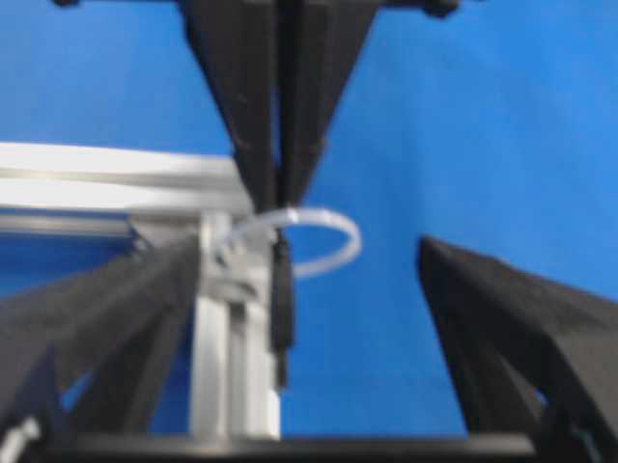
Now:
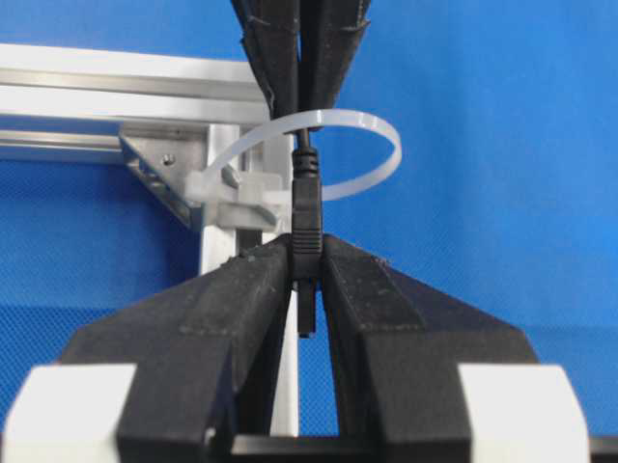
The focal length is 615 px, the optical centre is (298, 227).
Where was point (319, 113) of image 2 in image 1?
[290, 212]
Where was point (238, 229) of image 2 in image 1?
[227, 301]
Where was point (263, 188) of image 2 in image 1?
[248, 266]
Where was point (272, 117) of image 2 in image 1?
[256, 212]
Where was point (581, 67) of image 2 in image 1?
[521, 158]
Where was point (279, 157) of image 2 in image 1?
[261, 241]
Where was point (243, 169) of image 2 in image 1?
[232, 250]
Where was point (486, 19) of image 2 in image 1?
[439, 118]
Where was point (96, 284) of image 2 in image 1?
hidden
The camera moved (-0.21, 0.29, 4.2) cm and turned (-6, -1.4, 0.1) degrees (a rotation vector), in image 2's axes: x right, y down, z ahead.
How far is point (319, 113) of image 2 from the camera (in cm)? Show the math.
Same point in image 1: (290, 212)
Lens distortion: small
Without the rotation = (290, 212) rotated by (6, 1.4, -0.1) degrees = (305, 147)
Parallax in y = 147 - 113 = 34 px
Pixels from centre = 147 - 227 = -80 px
Depth = (focal length * move down - pixels from centre * move ahead) / parallax = (615 * 0.29 - (-80) * 4.2) / 34 = (178.35 - (-336)) / 34 = 514.35 / 34 = 15.1 cm
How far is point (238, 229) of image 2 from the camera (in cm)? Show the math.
Same point in image 1: (227, 301)
Lens distortion: small
Without the rotation = (227, 301) rotated by (6, 1.4, -0.1) degrees = (243, 236)
Parallax in y = 236 - 229 = 7 px, too small to triangulate
Estimated depth: about 19.8 cm
